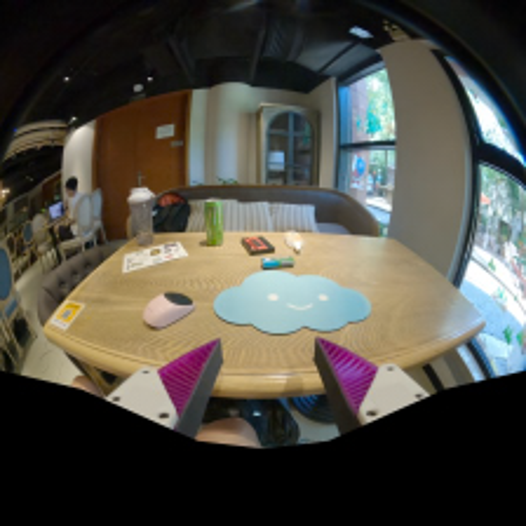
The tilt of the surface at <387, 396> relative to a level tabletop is 27°.
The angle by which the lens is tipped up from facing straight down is 63°.
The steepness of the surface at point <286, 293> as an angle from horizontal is 1°.
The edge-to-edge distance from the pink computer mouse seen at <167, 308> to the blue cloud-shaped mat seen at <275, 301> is 3.9 cm.
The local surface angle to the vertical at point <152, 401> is 65°.
